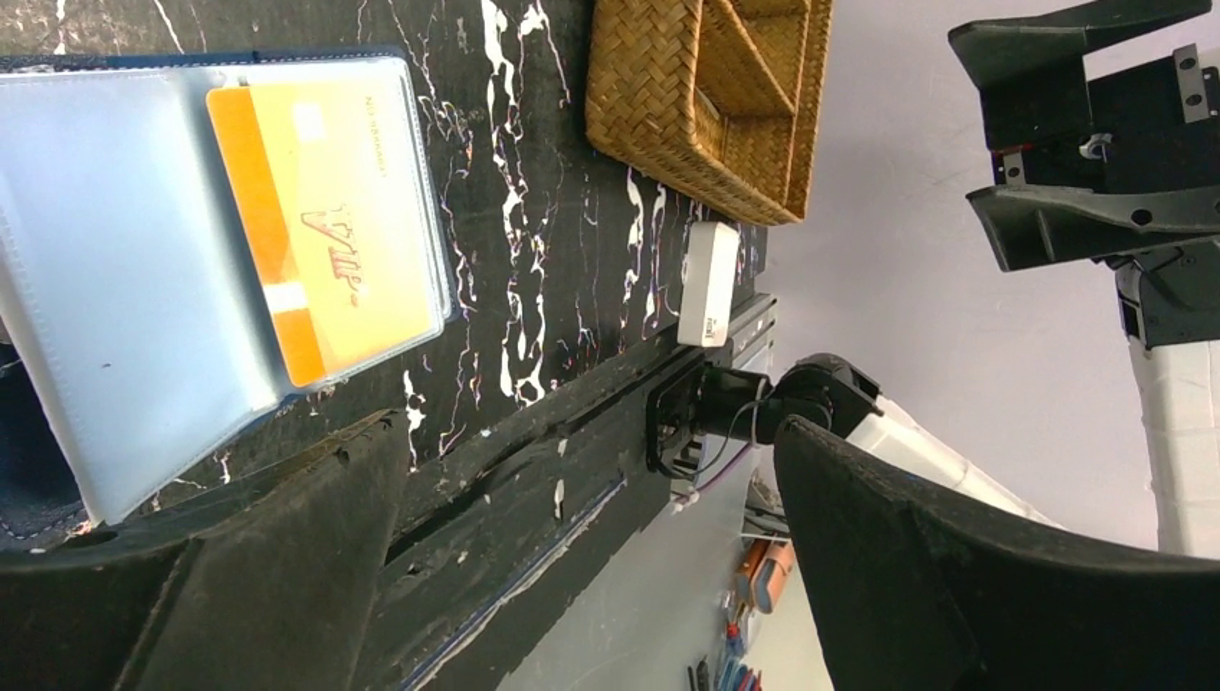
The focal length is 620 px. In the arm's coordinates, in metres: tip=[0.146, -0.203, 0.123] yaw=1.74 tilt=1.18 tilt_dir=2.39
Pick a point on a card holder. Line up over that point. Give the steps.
Card holder: pixel (137, 303)
Spot straight below the gripper: (313, 367)
Error right in the picture ≈ -0.047 m
Error up in the picture ≈ 0.029 m
Picture right, in the arm's axes = (cos(yaw), sin(yaw)) = (cos(1.74), sin(1.74)) = (-0.168, 0.986)
Picture up, in the arm's axes = (-sin(yaw), cos(yaw)) = (-0.986, -0.168)
Move = error right × picture right + error up × picture up = -0.047 × (-0.168, 0.986) + 0.029 × (-0.986, -0.168) = (-0.021, -0.051) m
Target = tip + move = (0.146, -0.203) + (-0.021, -0.051) = (0.125, -0.254) m
Distance to move = √((-0.021)² + (-0.051)²) = 0.055 m
Already lined up (within 0.02 m)? 0.055 ≥ 0.02, so no
